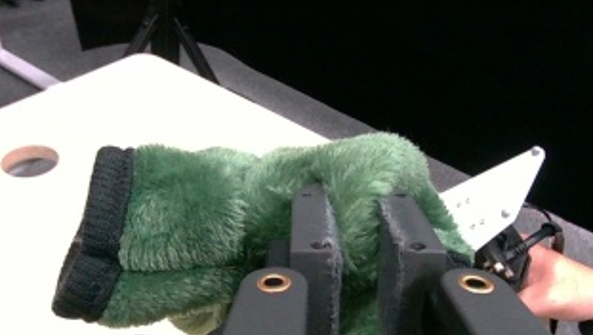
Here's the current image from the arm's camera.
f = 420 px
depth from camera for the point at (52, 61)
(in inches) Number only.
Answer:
68.2
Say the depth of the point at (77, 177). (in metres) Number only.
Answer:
0.406
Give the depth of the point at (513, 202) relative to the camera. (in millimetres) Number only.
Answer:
273
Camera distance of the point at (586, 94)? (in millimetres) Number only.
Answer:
738
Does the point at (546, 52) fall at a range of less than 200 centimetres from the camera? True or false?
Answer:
true
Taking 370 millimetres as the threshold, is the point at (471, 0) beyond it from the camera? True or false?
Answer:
true
